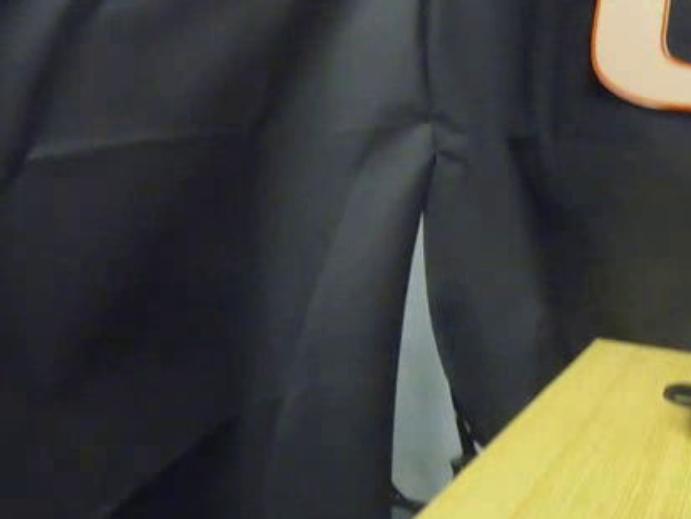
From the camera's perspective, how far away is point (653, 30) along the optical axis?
0.59 meters

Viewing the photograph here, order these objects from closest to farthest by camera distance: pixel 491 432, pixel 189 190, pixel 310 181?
pixel 189 190
pixel 310 181
pixel 491 432

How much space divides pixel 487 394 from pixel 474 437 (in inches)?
4.49

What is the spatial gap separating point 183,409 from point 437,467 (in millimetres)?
619

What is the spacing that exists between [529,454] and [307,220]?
0.43m

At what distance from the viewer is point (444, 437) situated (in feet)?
3.03

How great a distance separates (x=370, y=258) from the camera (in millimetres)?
735

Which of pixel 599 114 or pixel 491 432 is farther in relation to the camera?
pixel 491 432

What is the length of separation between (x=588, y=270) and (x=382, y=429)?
406 mm

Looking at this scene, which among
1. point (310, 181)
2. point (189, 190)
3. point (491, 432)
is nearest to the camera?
point (189, 190)

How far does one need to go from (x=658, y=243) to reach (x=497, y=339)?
303 mm

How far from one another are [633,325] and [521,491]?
47.8 centimetres

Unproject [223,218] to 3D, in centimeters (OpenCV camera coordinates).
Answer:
(-14.6, -5.8, 60.8)

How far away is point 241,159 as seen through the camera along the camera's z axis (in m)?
0.62

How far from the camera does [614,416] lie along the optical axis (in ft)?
1.32

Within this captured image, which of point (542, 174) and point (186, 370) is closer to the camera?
point (186, 370)

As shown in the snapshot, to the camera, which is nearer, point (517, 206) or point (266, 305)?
point (266, 305)

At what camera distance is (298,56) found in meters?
0.65

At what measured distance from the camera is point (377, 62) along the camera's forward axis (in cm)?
72.6

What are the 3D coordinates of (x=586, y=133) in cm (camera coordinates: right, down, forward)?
(31.6, -21.6, 68.4)

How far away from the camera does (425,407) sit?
0.89 metres

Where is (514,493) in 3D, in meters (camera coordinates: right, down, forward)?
(0.108, 0.183, 0.319)

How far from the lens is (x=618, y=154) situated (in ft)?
2.15
